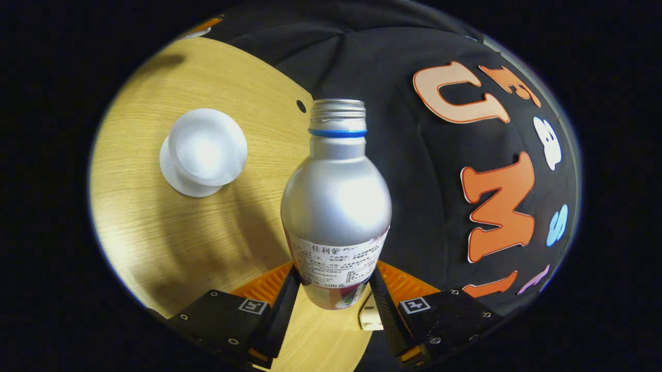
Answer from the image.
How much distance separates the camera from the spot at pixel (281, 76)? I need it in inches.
16.2
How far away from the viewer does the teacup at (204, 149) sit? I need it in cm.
15.4
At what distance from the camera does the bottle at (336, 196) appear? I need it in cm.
7.1
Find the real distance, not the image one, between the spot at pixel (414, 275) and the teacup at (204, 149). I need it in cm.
70.7
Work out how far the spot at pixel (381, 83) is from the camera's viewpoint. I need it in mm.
431
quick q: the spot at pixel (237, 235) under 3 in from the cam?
No
